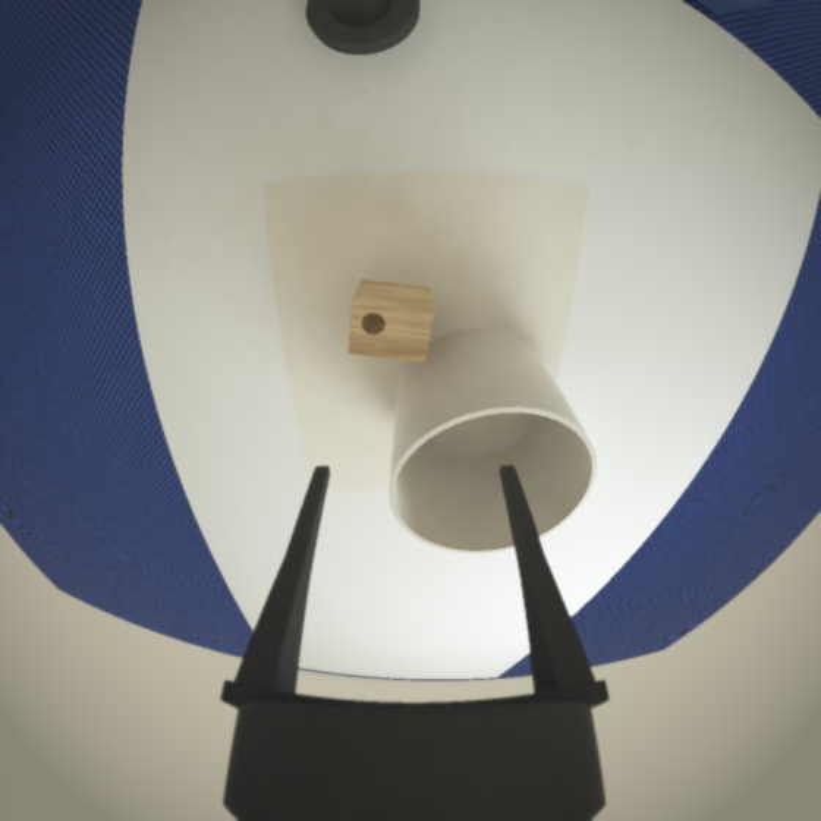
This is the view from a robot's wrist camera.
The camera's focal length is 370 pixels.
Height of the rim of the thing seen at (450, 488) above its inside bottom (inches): 5.2 inches
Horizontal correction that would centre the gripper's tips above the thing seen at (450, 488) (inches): 5.4 inches
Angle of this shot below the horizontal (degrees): 55°
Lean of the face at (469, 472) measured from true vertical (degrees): 1°
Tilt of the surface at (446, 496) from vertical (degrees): 1°
